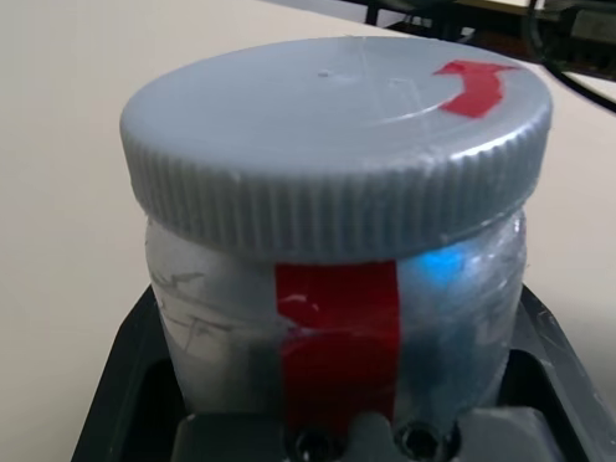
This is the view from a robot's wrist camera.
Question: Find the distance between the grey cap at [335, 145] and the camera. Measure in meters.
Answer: 0.056 meters

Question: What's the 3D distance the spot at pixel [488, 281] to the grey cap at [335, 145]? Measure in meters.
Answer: 0.029 meters

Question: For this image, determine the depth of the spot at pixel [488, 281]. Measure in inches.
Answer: 2.6 inches

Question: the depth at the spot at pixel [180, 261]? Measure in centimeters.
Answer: 6.5 centimeters

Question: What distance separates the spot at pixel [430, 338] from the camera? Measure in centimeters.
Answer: 6.5 centimeters

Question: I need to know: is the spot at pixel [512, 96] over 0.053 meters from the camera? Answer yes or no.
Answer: yes

